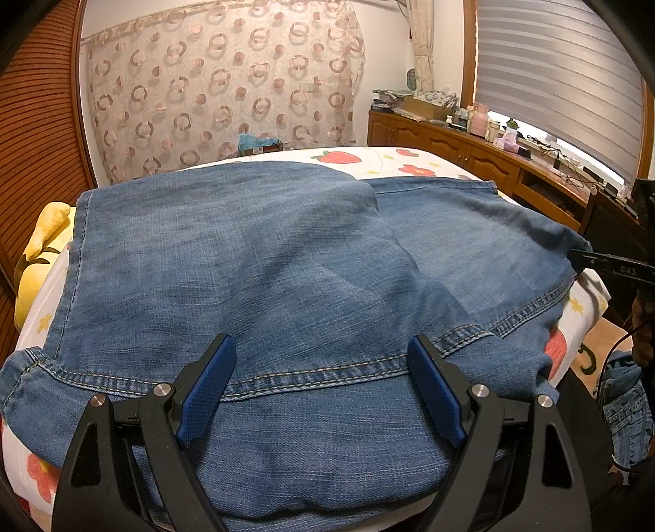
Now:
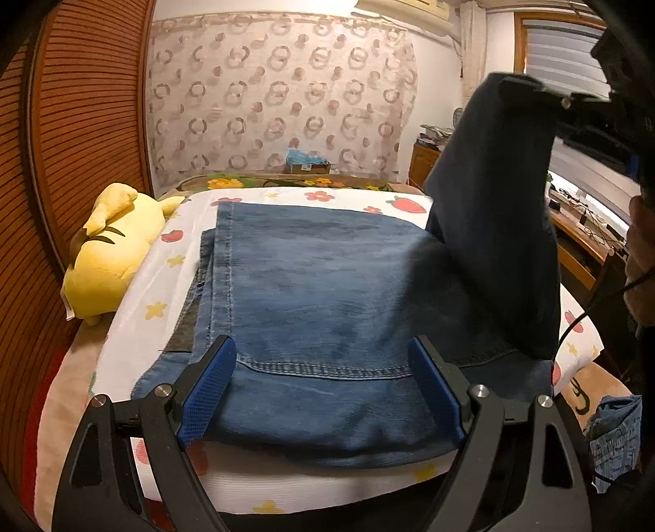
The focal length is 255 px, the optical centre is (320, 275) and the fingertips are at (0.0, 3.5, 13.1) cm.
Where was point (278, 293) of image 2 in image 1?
[117, 283]
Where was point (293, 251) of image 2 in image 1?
[145, 227]
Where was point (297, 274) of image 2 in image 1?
[141, 255]
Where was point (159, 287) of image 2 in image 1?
[53, 297]
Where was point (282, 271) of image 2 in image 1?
[126, 255]
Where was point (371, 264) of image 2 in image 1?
[241, 222]
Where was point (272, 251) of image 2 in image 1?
[122, 233]
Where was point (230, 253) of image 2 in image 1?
[82, 246]
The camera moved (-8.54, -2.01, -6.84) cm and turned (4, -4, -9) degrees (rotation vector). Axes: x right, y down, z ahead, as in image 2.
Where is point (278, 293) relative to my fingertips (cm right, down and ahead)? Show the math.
Match in image 1: (117, 283)
Lens distortion: too large to triangulate
Depth ≈ 19.7 cm
Right of the camera = (x - centre x) · depth / focal length = (278 - 320) · 19.7 / 255 = -3.2 cm
Down from the camera = (y - centre y) · depth / focal length = (293 - 275) · 19.7 / 255 = 1.4 cm
From the fingertips = (right, down, depth) - fingertips = (-3.2, 1.4, 19.7) - (0.0, 3.5, 13.1) = (-3.2, -2.1, 6.6) cm
Would closing now pinch that exact spot? no
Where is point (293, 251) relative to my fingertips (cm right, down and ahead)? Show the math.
Match in image 1: (145, 227)
Lens distortion: too large to triangulate
Depth ≈ 23.3 cm
Right of the camera = (x - centre x) · depth / focal length = (293 - 320) · 23.3 / 255 = -2.5 cm
Down from the camera = (y - centre y) · depth / focal length = (251 - 275) · 23.3 / 255 = -2.2 cm
From the fingertips = (right, down, depth) - fingertips = (-2.5, -2.2, 23.3) - (0.0, 3.5, 13.1) = (-2.5, -5.7, 10.2) cm
Would closing now pinch that exact spot? no
